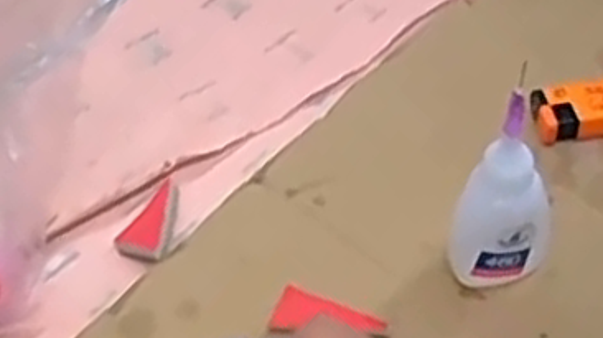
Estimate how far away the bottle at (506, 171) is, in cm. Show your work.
Edge pixels: (521, 72), (469, 288)
Physical span ≈ 7.5 cm
Apparent span = √((521 - 469)² + (288 - 72)²) = 222 px
Focal length ≈ 1100 px
Depth = focal length × physical span / apparent span = 1100 × 7.5 / 222 = 37.2 cm
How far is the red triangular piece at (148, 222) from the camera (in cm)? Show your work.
Edge pixels: (176, 184), (118, 252)
Physical span ≈ 3.3 cm
Apparent span = √((176 - 118)² + (252 - 184)²) = 89 px
Depth = focal length × physical span / apparent span = 1100 × 3.3 / 89 = 40.8 cm
